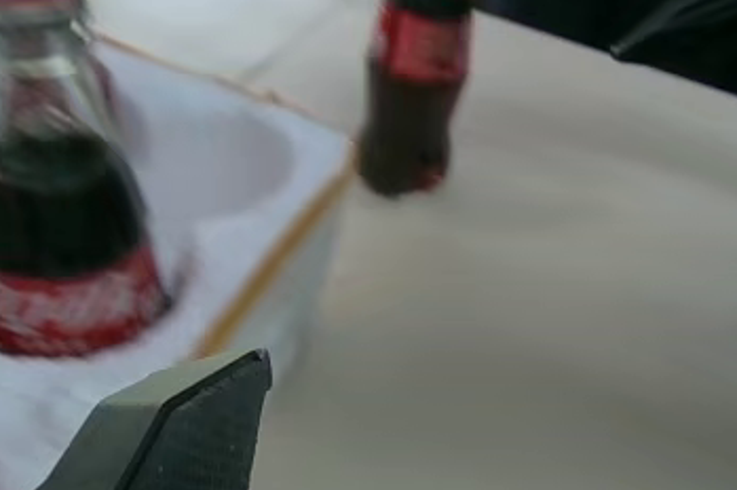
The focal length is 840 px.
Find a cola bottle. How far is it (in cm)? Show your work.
Pixel: (421, 41)
Edges: (378, 17), (469, 27)
Apparent size = √((469 − 378)² + (27 − 17)²) = 92 px
Physical size ≈ 4.9 cm
Depth = focal length × physical size / apparent size = 840 × 4.9 / 92 = 44.7 cm
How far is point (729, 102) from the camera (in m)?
0.677
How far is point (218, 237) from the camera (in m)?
0.268
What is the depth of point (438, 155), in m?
0.460
